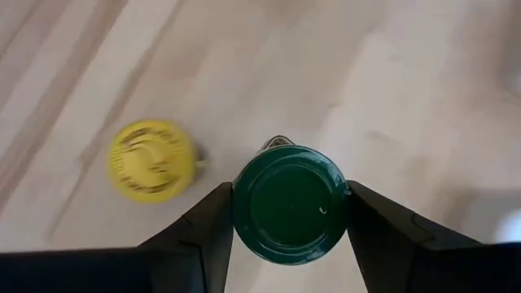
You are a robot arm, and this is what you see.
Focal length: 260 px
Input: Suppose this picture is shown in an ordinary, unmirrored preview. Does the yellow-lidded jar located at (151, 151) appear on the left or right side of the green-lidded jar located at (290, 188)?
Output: Left
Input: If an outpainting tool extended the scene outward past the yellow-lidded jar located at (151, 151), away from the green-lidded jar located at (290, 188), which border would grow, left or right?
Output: Left
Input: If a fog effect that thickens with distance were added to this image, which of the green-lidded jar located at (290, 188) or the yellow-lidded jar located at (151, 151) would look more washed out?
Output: The yellow-lidded jar
